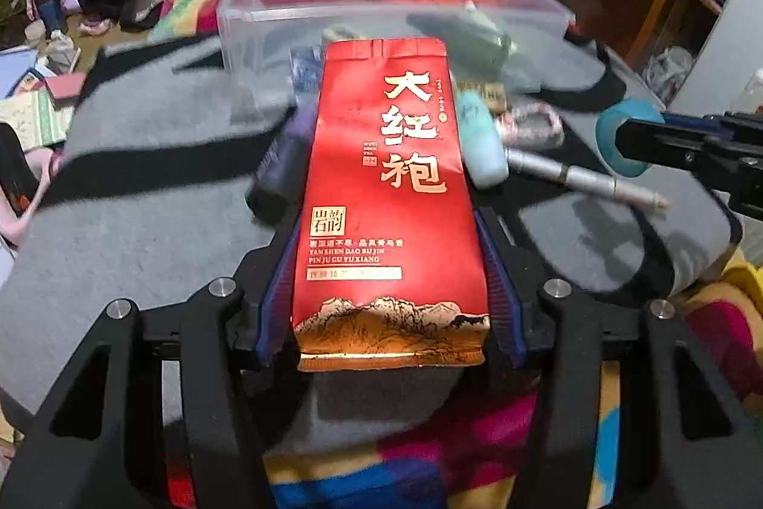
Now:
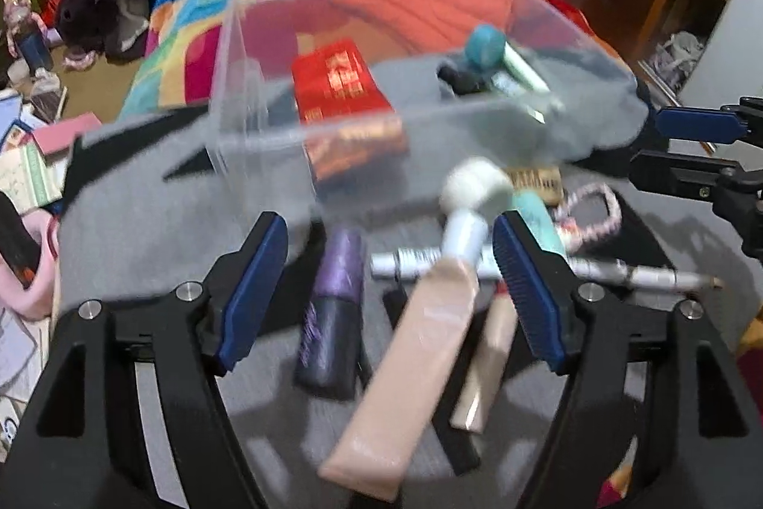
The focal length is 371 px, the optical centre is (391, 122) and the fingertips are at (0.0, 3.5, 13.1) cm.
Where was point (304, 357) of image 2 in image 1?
[260, 174]
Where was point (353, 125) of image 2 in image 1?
[337, 22]
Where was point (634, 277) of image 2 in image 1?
[570, 175]
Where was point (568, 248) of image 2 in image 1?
[503, 138]
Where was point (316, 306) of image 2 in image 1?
[279, 141]
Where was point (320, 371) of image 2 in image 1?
[273, 181]
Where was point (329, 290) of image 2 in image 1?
[291, 133]
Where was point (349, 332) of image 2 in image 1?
[300, 163]
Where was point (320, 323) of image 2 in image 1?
[280, 151]
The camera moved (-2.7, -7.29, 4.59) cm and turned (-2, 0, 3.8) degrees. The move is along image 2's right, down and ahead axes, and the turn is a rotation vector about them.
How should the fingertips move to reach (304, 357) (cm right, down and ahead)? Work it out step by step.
In image 1: (260, 174)
Lens distortion: too large to triangulate
Estimated depth: about 12.7 cm
Right of the camera: about -3.6 cm
Down from the camera: about 9.6 cm
Offset = (right, down, depth) - fingertips = (-3.6, 9.6, 12.7) - (0.0, 3.5, 13.1) = (-3.6, 6.1, -0.4) cm
Between the fingers? no
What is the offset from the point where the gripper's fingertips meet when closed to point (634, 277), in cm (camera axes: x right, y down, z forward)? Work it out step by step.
In image 1: (570, 175)
Lens distortion: too large to triangulate
Estimated depth: about 16.7 cm
Right of the camera: about 14.1 cm
Down from the camera: about 9.0 cm
Offset = (right, down, depth) - fingertips = (14.1, 9.0, 16.7) - (0.0, 3.5, 13.1) = (14.1, 5.5, 3.6) cm
Between the fingers? no
